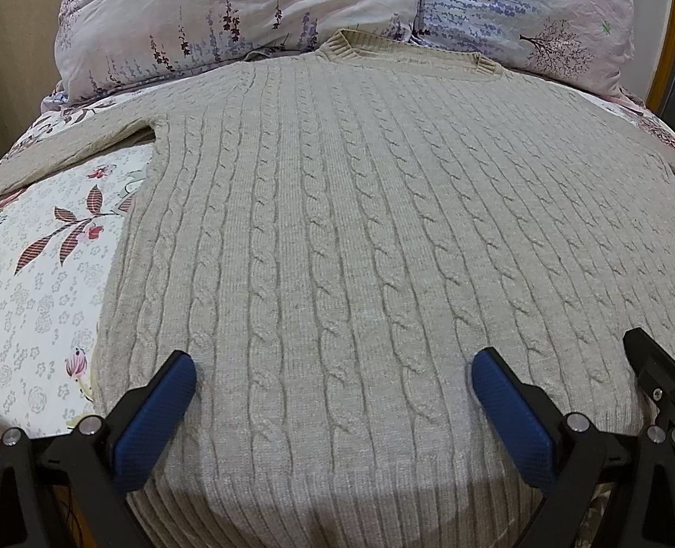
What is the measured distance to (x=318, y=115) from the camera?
233 millimetres

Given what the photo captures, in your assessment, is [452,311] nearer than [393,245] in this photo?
Yes

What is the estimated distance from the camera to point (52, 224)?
0.172 meters

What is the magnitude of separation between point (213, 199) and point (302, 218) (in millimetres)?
53

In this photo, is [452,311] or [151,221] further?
[151,221]

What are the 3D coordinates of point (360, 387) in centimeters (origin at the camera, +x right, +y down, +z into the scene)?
(0.8, 3.8, 10.7)

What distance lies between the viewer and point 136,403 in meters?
0.075

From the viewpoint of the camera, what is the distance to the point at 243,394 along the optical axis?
0.346 feet

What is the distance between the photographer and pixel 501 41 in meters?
0.344

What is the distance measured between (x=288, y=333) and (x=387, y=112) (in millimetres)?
195

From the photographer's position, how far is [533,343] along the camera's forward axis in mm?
113

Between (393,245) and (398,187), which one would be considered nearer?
(393,245)

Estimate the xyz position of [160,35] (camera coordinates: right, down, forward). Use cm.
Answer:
(-21.6, -29.0, 28.5)

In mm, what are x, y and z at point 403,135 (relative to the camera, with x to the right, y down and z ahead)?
(46, -96, 213)

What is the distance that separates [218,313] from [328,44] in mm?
354

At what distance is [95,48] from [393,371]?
19.78 inches

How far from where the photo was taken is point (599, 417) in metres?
0.089

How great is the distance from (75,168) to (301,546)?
313mm

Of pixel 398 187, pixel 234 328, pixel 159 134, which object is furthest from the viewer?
pixel 159 134

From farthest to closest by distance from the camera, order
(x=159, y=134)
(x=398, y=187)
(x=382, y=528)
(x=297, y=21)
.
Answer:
(x=297, y=21), (x=159, y=134), (x=398, y=187), (x=382, y=528)

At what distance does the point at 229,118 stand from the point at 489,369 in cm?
24.1

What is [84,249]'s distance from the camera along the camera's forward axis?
6.19 inches

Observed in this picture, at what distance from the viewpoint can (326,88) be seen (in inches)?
10.62
